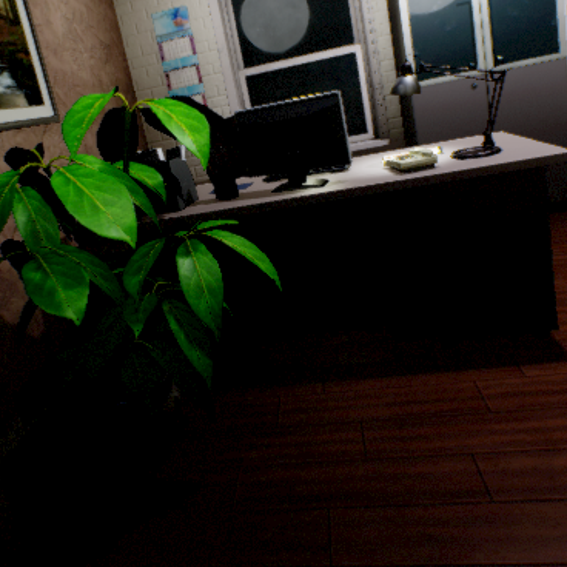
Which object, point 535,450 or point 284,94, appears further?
point 284,94

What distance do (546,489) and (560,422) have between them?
34 centimetres

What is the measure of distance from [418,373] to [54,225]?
5.58 ft

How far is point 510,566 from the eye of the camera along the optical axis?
155 centimetres

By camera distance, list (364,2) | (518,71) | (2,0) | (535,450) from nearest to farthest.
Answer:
(535,450), (2,0), (518,71), (364,2)

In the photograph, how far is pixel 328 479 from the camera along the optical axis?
1.91 metres

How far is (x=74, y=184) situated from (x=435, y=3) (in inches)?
126

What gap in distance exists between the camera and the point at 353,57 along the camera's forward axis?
13.9 ft

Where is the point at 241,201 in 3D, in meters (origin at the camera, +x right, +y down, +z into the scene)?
(-0.21, -0.41, 2.36)

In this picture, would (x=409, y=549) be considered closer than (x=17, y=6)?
Yes

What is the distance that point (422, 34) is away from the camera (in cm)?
355

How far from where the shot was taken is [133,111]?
172cm

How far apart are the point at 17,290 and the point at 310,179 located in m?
1.60

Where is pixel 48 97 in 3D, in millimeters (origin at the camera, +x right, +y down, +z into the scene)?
(-1482, -1168, 2806)

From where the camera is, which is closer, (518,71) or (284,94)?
(518,71)

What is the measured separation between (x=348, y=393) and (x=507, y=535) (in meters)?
0.83

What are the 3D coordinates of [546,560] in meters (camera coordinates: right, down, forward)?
(0.69, 0.72, 1.56)

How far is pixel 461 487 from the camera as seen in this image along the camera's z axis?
5.93ft

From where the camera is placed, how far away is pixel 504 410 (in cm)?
211

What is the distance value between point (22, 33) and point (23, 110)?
19.7 inches

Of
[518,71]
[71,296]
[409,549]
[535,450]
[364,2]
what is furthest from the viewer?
[364,2]

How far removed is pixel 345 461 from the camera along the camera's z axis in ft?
6.50

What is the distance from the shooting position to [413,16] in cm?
350
